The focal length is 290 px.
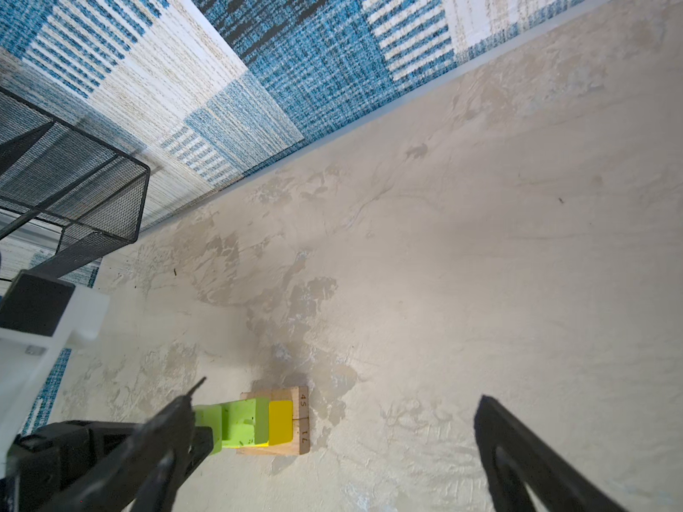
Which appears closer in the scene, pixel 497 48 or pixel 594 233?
pixel 594 233

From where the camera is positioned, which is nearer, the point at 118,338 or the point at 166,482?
the point at 166,482

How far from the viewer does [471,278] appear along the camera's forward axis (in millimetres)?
230

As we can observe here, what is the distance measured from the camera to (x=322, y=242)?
322 mm

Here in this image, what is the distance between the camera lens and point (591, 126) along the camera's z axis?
0.732 feet

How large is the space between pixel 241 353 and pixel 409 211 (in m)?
0.236

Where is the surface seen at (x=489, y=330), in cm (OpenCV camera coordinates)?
(10.7, 5.1, 21.3)

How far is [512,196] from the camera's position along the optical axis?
0.235 meters

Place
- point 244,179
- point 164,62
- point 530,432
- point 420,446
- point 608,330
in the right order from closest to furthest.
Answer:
point 530,432, point 608,330, point 420,446, point 164,62, point 244,179

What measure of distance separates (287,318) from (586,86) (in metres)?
0.327

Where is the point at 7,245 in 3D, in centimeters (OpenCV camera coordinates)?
(-69.6, -2.0, 58.2)

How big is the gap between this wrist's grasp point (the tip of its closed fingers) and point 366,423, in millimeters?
161

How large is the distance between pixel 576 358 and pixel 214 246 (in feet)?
1.391

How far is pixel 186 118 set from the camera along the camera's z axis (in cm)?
39.0

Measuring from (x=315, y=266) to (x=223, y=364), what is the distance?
0.517 feet

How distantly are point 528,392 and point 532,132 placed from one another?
0.191 metres

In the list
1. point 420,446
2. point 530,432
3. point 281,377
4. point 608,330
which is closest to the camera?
point 530,432

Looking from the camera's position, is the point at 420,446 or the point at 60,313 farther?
the point at 420,446

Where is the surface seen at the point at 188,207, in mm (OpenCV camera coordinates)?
(-289, -86, 533)

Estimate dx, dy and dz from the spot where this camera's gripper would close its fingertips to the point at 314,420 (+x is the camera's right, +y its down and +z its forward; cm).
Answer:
(-2.1, 8.8, 16.2)

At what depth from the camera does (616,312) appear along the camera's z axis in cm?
18.2

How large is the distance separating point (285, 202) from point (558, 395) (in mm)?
321

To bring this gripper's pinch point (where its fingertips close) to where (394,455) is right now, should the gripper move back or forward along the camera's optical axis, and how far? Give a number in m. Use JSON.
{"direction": "forward", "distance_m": 0.122}

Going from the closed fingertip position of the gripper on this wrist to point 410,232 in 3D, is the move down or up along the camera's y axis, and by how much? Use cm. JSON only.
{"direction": "up", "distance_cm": 7.0}

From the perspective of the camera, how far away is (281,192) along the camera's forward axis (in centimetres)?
39.1

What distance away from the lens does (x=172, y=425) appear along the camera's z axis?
8.2 centimetres

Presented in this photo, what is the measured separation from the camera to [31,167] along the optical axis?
446 mm
